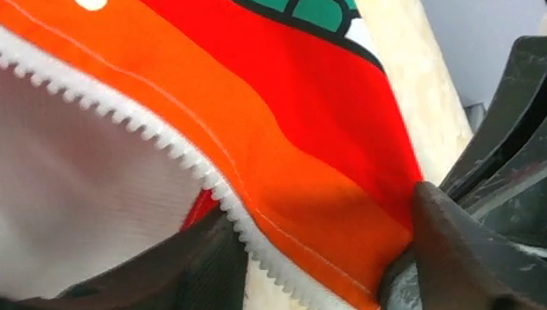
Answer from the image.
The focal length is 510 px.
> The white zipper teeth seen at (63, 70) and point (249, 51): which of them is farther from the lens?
point (249, 51)
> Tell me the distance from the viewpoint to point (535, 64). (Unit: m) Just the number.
0.18
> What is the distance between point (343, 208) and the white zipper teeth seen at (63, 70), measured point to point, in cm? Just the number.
8
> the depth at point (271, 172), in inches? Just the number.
5
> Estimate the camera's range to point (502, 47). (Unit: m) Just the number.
0.50
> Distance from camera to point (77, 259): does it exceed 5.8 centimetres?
yes
